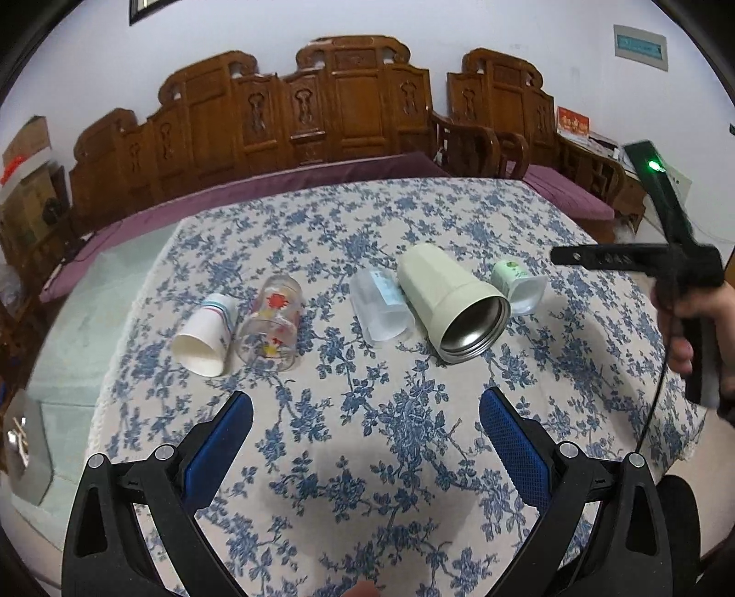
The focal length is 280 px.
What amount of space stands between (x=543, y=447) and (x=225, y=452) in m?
0.109

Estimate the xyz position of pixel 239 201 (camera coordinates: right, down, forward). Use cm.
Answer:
(-47.6, -41.2, 91.6)

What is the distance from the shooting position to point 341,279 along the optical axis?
15.95 inches

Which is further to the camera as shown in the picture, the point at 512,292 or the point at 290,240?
the point at 290,240

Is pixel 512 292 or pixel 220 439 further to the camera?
pixel 512 292

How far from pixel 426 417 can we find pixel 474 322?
0.124m

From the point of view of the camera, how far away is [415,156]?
1137 mm

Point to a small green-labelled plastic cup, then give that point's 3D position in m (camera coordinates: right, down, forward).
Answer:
(519,285), at (0.194, -0.034, 0.320)

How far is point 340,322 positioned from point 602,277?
0.492m

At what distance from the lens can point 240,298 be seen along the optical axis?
0.385 metres

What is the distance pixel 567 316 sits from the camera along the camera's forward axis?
0.339 m

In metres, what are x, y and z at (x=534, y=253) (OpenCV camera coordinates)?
(0.304, -0.106, 0.443)

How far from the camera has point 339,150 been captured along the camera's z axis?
1.134m

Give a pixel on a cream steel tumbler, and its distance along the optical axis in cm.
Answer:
(453, 303), 25.4 cm

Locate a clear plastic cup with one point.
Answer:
(381,306)

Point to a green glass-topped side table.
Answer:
(74, 358)

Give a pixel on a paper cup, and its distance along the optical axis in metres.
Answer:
[205, 338], 0.261 metres

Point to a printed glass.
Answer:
[271, 324]

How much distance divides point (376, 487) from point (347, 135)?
51.57 inches

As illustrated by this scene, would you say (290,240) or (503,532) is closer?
(503,532)

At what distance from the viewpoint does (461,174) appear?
943 millimetres

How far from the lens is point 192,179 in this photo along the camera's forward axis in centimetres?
107.0

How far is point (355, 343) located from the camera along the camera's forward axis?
325 mm
